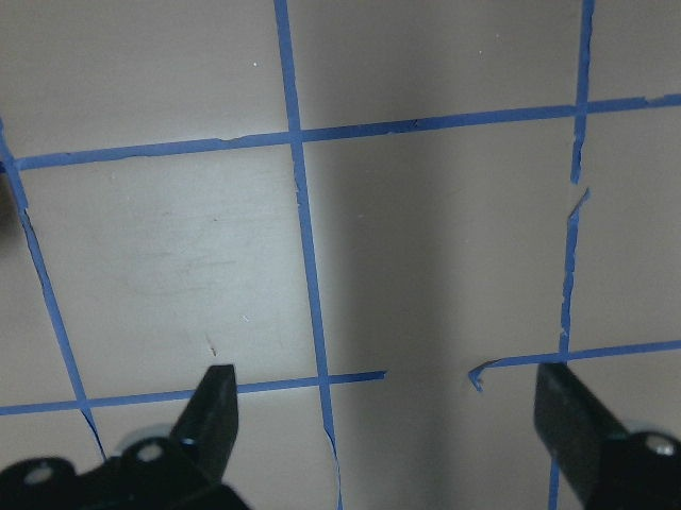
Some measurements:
Which of the point at 493,439 and the point at 23,209 is at the greater distance from the camera? Tell me briefly. -> Farther: the point at 493,439
Can you tell how far the point at 21,320 is from the camera in cm? Tell me briefly. -> Close to 45.1 cm.
Please report the distance between the lens and the point at 63,206. Report lengths in cm. Answer in a sentence. -> That's 41.9 cm.
Tell me the distance between the camera and the point at 336,414. Report lengths in cm. Tell me briefly. -> 50.2 cm from the camera.
What is the distance between the camera and the point at 429,435 in cm? Tell me briefly. -> 51.5 cm.
